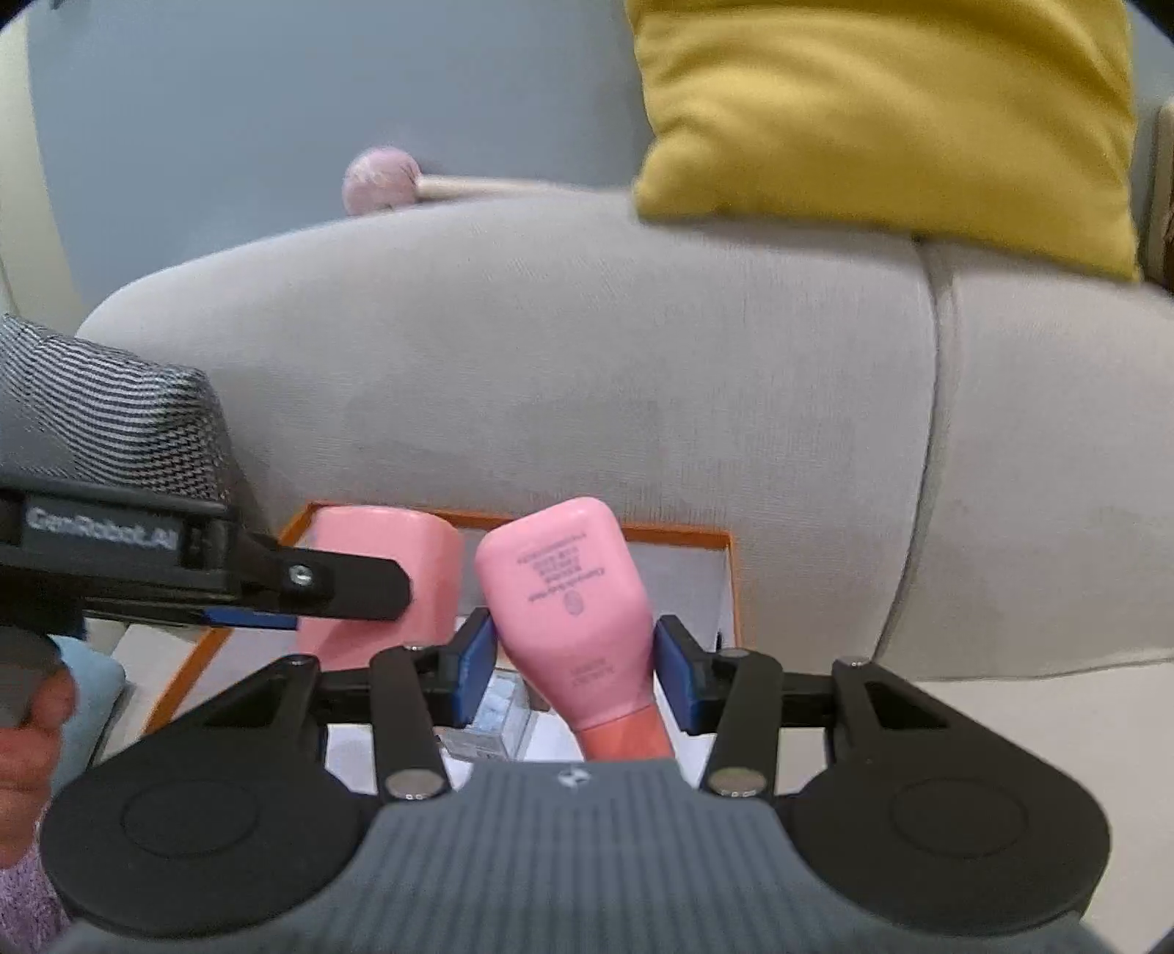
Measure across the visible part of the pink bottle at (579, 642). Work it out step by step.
Real size ≈ 3.6 cm
Endpoints: (515, 667), (652, 616)
Size in pixels = √((652 - 515)² + (667 - 616)²) = 146 px
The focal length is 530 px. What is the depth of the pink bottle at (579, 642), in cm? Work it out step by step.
Depth = focal length × real size / size in pixels = 530 × 3.6 / 146 = 13.1 cm
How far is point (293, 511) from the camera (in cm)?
38.9
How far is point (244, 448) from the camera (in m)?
0.37
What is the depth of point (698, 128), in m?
0.24
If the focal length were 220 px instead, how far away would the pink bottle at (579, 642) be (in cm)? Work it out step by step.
Depth = focal length × real size / size in pixels = 220 × 3.6 / 146 = 5.4 cm
